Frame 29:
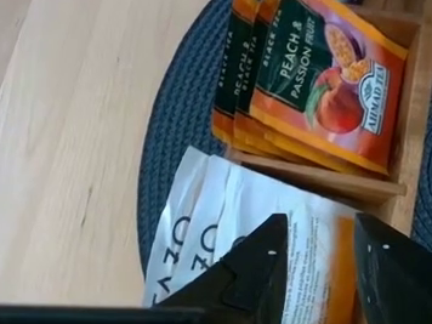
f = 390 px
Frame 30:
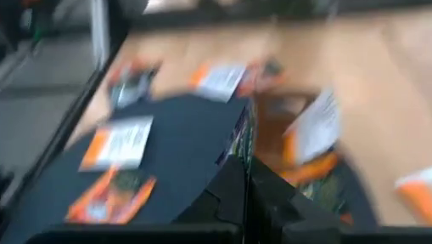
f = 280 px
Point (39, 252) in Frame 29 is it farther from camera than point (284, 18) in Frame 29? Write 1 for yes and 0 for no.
1
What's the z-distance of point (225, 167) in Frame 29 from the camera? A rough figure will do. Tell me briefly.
Close to 0.14 m.
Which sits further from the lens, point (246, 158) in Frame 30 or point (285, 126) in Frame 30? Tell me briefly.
Point (285, 126) in Frame 30 is further away.
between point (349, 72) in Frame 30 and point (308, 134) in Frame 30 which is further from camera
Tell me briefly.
Probably point (349, 72) in Frame 30.
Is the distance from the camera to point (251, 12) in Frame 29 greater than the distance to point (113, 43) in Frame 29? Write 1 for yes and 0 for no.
0
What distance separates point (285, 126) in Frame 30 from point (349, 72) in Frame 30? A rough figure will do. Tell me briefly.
The distance is about 0.16 m.
